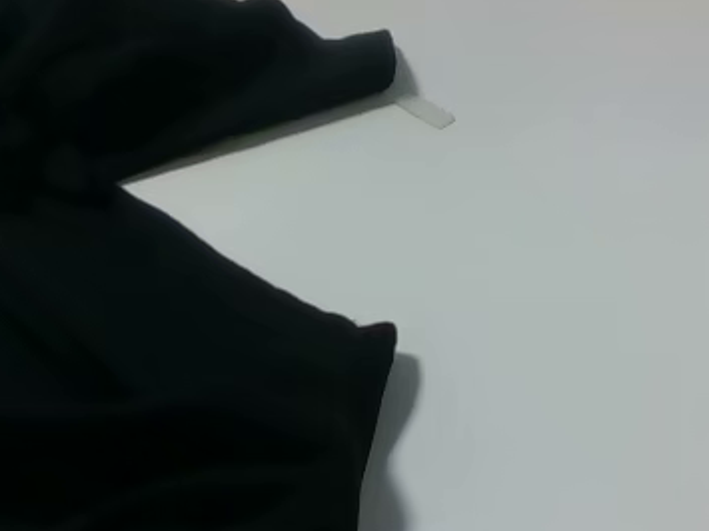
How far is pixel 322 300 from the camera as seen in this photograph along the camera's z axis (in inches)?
19.97

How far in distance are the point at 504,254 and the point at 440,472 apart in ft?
0.386

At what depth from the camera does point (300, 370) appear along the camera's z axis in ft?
1.420

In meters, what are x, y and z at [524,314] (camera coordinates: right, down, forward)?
(0.070, 0.020, 0.497)

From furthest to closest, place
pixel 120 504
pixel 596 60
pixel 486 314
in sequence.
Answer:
pixel 596 60 → pixel 486 314 → pixel 120 504

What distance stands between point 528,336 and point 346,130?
0.500ft

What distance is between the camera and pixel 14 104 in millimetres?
535

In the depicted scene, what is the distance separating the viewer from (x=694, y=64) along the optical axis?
0.610m

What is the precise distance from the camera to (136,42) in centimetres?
55.5

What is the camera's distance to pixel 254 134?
58.4cm

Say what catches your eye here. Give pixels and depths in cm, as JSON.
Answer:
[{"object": "tag", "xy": [428, 110], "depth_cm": 59.2}]

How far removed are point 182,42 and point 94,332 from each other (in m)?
0.165

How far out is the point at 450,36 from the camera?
634mm

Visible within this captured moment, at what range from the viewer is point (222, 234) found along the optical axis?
21.16 inches

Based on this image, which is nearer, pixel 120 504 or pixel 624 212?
pixel 120 504

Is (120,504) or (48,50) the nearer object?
(120,504)

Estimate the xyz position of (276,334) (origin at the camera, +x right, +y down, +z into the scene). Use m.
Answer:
(-0.029, 0.026, 0.454)

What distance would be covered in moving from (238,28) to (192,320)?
0.566 feet
